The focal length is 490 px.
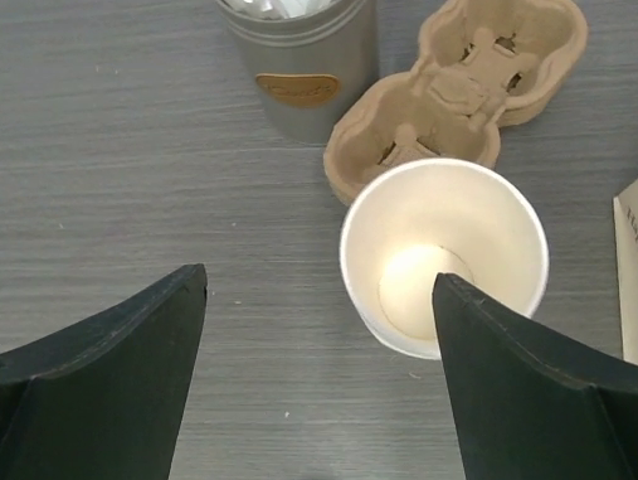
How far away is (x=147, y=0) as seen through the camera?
48.0cm

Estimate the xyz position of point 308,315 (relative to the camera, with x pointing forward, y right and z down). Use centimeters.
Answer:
(37.6, -0.8, 5.7)

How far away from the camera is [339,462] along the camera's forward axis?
346 mm

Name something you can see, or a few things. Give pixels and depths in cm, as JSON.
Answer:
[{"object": "paper cup", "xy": [444, 256], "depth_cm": 26.9}, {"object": "cardboard carrier", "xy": [463, 86], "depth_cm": 33.0}, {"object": "straw tin", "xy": [300, 54], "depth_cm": 29.6}]

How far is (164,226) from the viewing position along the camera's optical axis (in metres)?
0.413

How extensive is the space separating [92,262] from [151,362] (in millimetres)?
342

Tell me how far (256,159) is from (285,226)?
0.066 meters

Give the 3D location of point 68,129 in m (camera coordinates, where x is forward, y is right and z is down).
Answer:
(0.452, -0.231, -0.102)

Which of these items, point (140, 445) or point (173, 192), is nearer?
point (140, 445)

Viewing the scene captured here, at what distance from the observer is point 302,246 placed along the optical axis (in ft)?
1.284

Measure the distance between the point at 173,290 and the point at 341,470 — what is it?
0.272m

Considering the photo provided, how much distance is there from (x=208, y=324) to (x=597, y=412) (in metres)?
0.348

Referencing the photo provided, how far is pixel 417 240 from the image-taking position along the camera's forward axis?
27.0 centimetres

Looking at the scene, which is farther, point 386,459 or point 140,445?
point 386,459

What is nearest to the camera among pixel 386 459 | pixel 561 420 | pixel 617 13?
pixel 561 420

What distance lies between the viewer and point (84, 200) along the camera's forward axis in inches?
16.90

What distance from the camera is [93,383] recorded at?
0.266ft

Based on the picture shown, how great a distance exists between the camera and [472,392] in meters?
0.112
